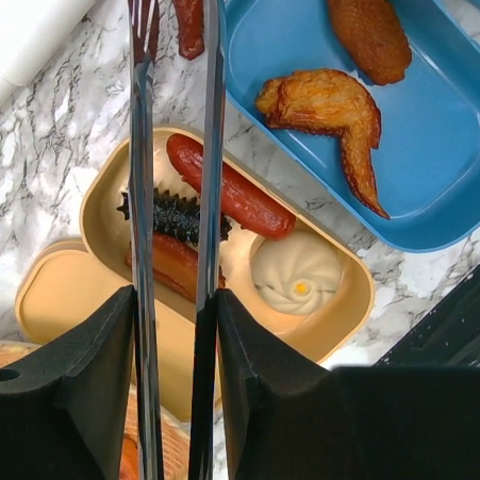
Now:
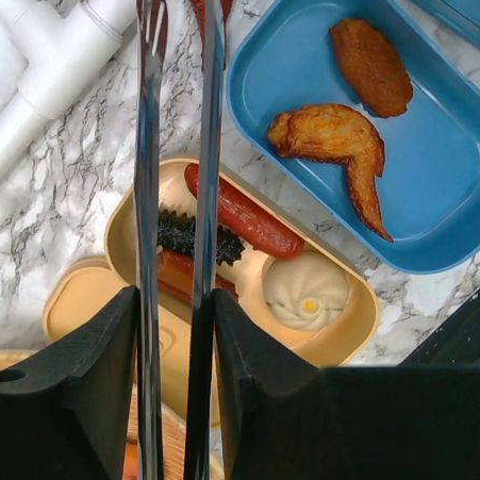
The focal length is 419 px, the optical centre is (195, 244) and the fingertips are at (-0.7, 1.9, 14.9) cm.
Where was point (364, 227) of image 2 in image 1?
[359, 203]
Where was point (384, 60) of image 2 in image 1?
[382, 20]
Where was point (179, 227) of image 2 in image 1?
[161, 205]
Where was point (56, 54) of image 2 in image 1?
[24, 13]
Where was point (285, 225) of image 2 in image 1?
[276, 200]
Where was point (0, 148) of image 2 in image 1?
out of view
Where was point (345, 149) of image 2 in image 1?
[339, 119]
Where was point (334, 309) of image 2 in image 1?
[327, 291]
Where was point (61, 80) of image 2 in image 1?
[29, 42]
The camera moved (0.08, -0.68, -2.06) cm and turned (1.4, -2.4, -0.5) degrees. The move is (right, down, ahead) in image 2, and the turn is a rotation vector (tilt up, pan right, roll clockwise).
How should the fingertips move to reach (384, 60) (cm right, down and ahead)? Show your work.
Same point in image 1: (382, 20)
Lens distortion: small
Corrected for the turn = (382, 20) rotated by (-1.4, 2.4, 0.5) degrees = (403, 30)
Shift in y = 30 - 60 = -30 px
Pixels from centre = 30 - 244 = -214 px
Depth = (focal length * move down - pixels from centre * move ahead) / shift = (419 * (-0.68) - (-214) * (-2.06)) / (-30) = (-284.92 - 440.84) / (-30) = -725.76 / (-30) = 24.2 cm
Right of the camera ~ 11.1 cm
Down from the camera ~ -10.8 cm
From the fingertips = (right, down, depth) - fingertips = (11.1, -10.8, 24.2) - (-0.7, 1.9, 14.9) = (11.8, -12.7, 9.3) cm
If I closed now, would that point be between the fingertips? no
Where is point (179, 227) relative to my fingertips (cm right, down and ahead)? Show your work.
Same point in image 1: (161, 205)
Lens distortion: small
Corrected for the turn = (161, 205) rotated by (-1.4, 2.4, 0.5) degrees = (179, 215)
Shift in y = 215 - 227 = -12 px
Pixels from centre = 215 - 244 = -29 px
Depth = (focal length * move down - pixels from centre * move ahead) / shift = (419 * (-0.68) - (-29) * (-2.06)) / (-12) = (-284.92 - 59.74) / (-12) = -344.66 / (-12) = 28.7 cm
Right of the camera = (x - centre x) * depth / focal length = (179 - 195) * 28.7 / 419 = -1.1 cm
Down from the camera = (y - centre y) * depth / focal length = (227 - 244) * 28.7 / 419 = -1.2 cm
From the fingertips = (right, down, depth) - fingertips = (-1.1, -1.2, 28.7) - (-0.7, 1.9, 14.9) = (-0.4, -3.1, 13.8) cm
If I closed now, would that point be between the fingertips? no
